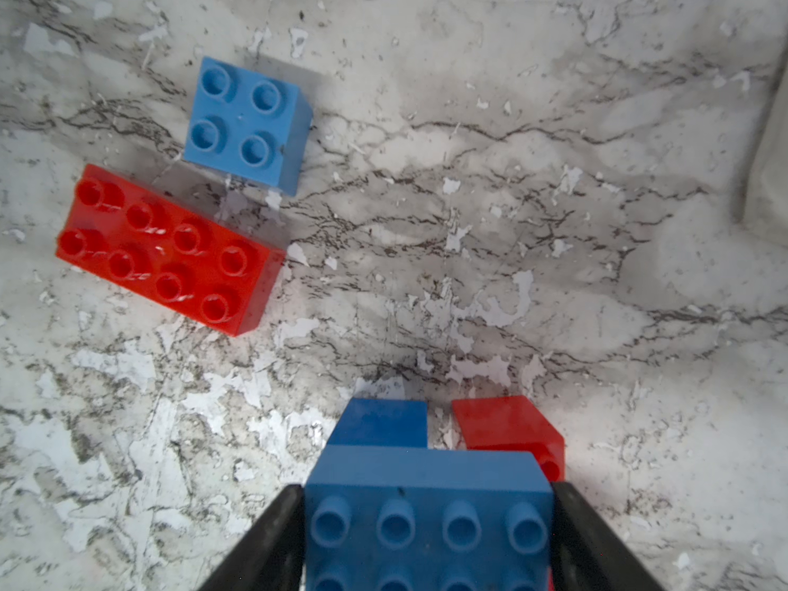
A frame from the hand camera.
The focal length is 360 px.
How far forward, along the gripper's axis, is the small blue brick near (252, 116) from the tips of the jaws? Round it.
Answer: 7 centimeters
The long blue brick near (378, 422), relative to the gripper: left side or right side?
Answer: left
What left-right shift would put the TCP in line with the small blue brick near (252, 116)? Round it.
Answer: left by 6 centimeters
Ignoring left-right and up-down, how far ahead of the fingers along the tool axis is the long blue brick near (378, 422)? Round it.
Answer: 3 centimeters
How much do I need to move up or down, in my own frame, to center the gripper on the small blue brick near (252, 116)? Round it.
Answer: up by 9 centimeters
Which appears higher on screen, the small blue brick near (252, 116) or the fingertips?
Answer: the small blue brick near (252, 116)
